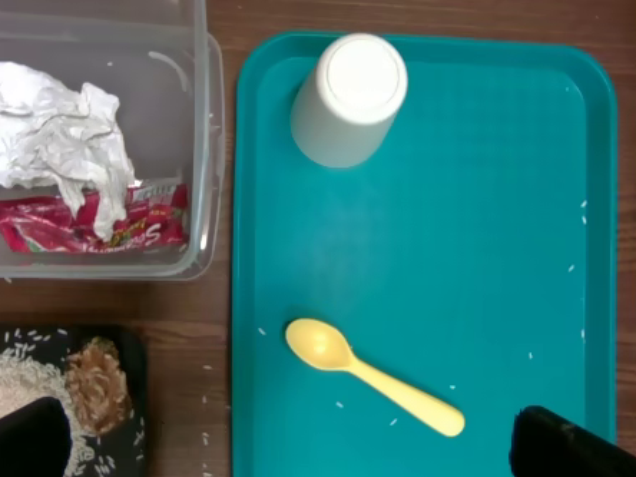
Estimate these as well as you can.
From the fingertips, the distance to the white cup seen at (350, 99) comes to 22.8 centimeters.
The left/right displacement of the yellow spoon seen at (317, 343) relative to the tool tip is 1.9 centimeters to the right.
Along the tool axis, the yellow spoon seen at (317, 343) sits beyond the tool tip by 21.6 centimeters.
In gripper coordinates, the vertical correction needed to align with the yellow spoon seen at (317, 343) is 13.8 centimeters down.
